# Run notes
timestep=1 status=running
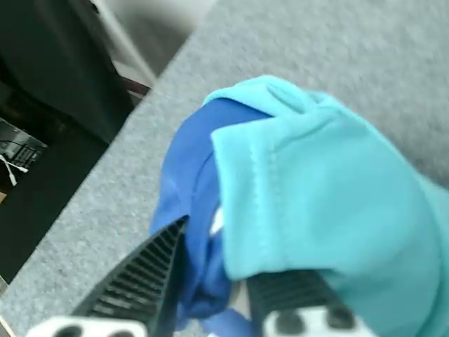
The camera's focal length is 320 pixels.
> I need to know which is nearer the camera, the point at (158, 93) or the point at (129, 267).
the point at (129, 267)
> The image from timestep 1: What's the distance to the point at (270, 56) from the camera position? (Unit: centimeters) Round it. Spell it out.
thirty-eight centimetres
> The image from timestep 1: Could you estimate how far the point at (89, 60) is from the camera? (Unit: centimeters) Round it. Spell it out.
forty-nine centimetres
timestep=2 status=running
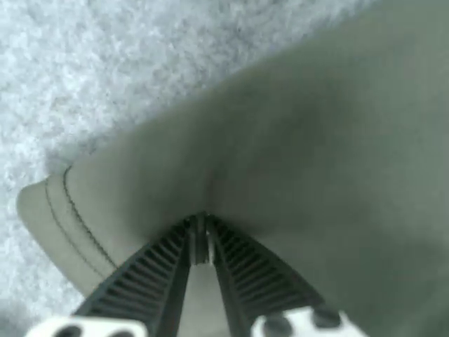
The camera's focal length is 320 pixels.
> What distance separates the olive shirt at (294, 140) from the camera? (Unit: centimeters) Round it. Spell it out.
eleven centimetres
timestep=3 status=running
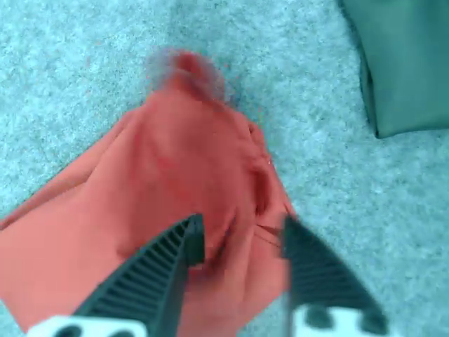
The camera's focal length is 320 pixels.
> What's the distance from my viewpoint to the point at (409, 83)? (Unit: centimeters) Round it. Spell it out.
seventeen centimetres
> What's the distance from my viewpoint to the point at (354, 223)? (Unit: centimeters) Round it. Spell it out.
nineteen centimetres
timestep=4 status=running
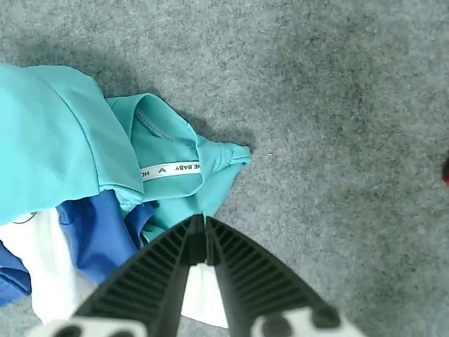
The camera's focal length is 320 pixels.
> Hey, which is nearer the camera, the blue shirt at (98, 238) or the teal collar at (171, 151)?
the blue shirt
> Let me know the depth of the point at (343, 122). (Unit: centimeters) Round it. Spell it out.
twenty-five centimetres
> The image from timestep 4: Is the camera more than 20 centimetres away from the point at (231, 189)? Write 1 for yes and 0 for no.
1
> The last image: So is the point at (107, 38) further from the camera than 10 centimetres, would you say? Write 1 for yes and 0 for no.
1
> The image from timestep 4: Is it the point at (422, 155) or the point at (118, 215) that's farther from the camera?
the point at (422, 155)
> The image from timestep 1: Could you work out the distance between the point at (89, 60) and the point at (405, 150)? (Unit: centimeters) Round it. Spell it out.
forty-five centimetres
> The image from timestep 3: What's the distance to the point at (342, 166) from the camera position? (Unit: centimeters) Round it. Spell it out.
nineteen centimetres
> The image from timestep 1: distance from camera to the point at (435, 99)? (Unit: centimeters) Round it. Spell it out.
thirty centimetres
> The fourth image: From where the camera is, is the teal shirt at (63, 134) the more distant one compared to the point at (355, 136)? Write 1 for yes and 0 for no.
0
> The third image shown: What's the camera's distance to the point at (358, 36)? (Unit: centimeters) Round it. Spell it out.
nineteen centimetres
